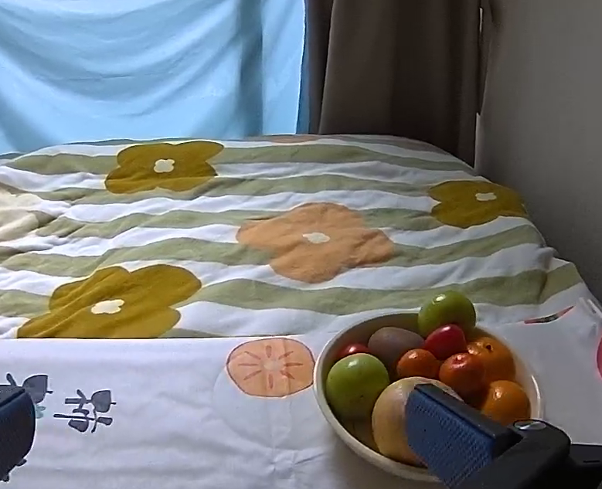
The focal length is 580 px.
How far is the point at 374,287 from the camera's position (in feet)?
3.168

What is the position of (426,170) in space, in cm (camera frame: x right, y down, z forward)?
(31.4, -18.2, 139.7)

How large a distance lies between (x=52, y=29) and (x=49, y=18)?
0.038 m

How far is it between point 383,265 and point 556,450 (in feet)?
3.129

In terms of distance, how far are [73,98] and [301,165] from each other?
2.577 feet

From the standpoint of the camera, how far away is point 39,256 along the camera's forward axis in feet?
3.334

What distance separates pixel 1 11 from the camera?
57.15 inches

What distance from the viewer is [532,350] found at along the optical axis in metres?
0.555

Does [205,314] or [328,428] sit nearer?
[328,428]

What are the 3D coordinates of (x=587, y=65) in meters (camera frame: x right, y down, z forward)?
(0.650, -0.395, 1.129)

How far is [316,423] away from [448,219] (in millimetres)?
800

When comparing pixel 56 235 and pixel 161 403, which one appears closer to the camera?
pixel 161 403

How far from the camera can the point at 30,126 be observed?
1627 millimetres

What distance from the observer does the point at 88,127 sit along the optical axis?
1670mm

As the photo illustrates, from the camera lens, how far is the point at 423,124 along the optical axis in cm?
170.8

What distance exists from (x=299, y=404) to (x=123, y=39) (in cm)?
143.1

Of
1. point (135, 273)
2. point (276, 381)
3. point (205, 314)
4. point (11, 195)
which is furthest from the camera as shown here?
point (11, 195)

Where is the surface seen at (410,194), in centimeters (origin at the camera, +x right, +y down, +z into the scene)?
(24.7, -11.2, 127.6)

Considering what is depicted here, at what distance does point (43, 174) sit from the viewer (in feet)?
4.263

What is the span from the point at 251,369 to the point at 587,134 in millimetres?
1013

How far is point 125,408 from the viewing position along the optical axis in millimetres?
465

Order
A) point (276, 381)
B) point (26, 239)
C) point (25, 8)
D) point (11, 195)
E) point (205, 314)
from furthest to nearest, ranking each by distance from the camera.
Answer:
point (25, 8)
point (11, 195)
point (26, 239)
point (205, 314)
point (276, 381)

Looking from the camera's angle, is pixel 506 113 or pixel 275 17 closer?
pixel 506 113
